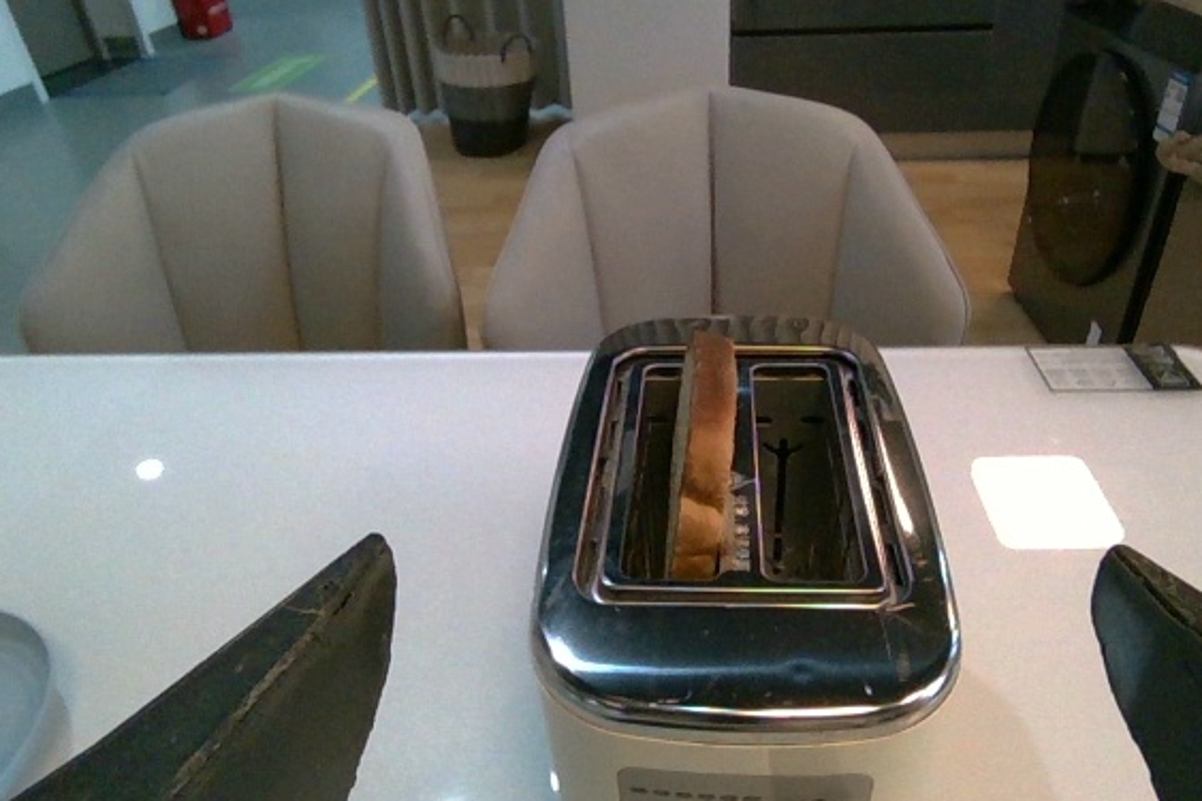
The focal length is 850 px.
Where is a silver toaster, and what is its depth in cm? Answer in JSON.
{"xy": [746, 701], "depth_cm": 25.8}
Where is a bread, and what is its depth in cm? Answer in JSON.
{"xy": [703, 434], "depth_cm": 31.8}
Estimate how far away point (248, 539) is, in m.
0.593
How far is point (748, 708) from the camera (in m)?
0.258
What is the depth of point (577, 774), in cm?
28.8
